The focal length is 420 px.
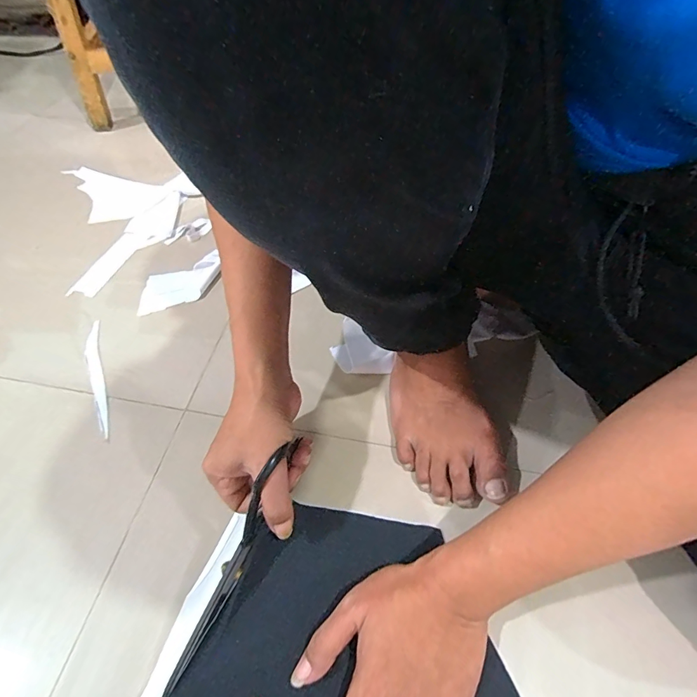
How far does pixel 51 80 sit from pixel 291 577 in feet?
4.092

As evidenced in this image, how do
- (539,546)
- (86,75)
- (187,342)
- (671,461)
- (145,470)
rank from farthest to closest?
1. (86,75)
2. (187,342)
3. (145,470)
4. (539,546)
5. (671,461)

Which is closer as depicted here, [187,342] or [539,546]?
[539,546]

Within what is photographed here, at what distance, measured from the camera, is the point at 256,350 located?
360 mm

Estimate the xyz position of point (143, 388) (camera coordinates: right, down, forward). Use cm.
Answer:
(-23.5, 4.6, 48.1)

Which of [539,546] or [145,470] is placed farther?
[145,470]

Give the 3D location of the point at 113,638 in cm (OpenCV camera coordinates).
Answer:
(-19.0, 23.5, 33.9)

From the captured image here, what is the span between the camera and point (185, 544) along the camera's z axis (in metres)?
0.387

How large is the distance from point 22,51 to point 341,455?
137.7 cm

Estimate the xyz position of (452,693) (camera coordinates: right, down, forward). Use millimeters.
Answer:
(74, 247, 300)

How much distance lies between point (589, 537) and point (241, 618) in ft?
0.905

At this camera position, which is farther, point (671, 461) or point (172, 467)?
point (172, 467)

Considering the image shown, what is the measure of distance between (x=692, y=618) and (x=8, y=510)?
0.661 meters

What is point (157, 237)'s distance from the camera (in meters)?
0.648

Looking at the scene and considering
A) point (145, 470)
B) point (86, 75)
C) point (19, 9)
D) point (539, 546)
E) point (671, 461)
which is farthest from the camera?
point (19, 9)

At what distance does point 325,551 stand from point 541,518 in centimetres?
19.8

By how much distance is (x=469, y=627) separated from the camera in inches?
12.45

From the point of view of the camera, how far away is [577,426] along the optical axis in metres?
0.453

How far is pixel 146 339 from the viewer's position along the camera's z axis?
52.7 cm

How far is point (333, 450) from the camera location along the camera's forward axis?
0.437 metres

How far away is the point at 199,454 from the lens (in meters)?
0.443

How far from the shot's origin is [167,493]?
0.413m

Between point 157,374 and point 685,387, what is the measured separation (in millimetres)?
489
